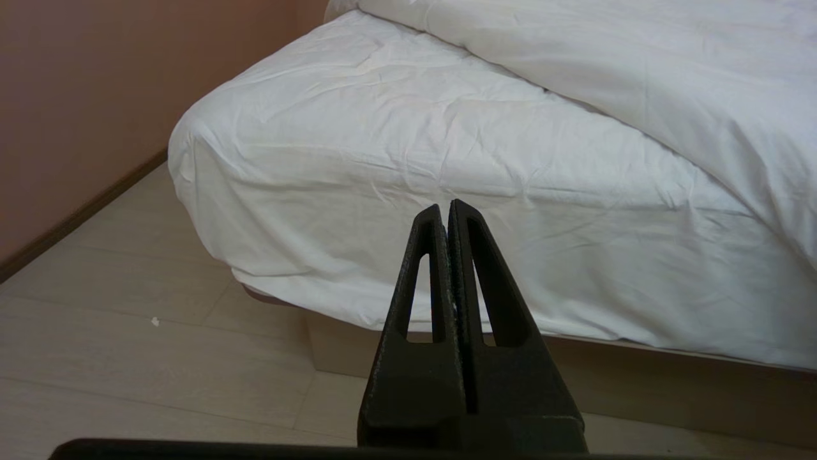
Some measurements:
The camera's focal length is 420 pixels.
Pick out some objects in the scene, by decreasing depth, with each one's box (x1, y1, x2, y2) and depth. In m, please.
- white blanket: [169, 11, 817, 369]; 0.539 m
- white blanket: [327, 0, 817, 268]; 0.493 m

